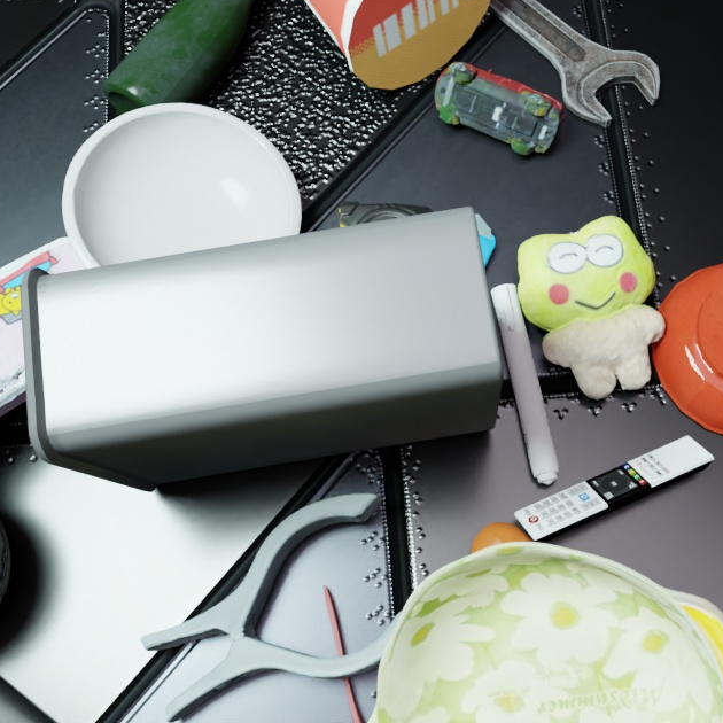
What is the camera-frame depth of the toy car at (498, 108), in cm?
73.0
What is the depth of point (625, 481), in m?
0.63
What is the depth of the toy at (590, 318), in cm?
67.6
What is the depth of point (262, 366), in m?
0.53
